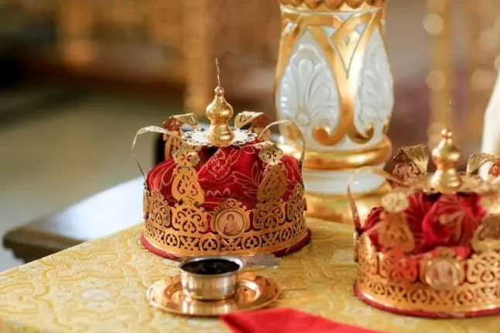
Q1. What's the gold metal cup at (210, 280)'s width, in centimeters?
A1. 6.3 cm

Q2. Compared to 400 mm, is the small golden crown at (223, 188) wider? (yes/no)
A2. no

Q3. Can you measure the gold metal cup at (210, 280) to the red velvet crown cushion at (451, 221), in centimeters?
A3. 27.0 cm

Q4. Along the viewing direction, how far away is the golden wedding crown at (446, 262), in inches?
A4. 71.1 in

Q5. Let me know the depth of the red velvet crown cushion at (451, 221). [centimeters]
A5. 181.3 cm

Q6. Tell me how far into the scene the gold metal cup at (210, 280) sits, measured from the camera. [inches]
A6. 73.1 in

